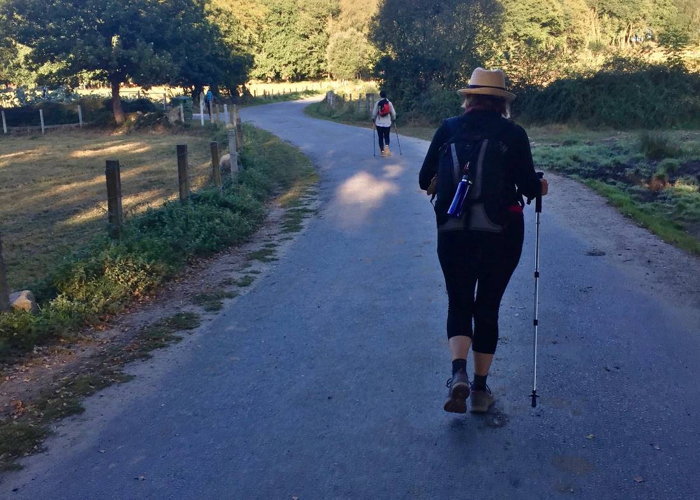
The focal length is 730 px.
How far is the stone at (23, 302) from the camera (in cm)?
663.7
